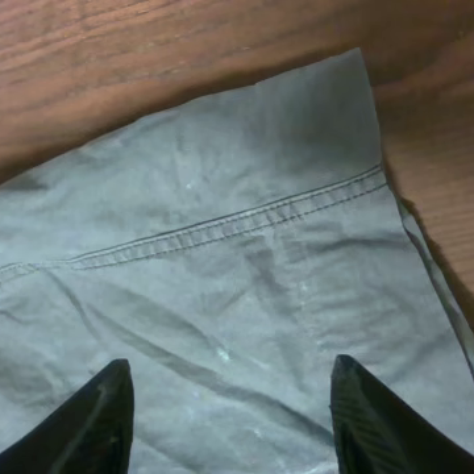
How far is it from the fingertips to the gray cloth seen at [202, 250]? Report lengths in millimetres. 135
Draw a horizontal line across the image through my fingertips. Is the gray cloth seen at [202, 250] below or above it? above
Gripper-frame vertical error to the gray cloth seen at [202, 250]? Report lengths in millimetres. down: 30
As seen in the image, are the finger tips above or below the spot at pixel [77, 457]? above
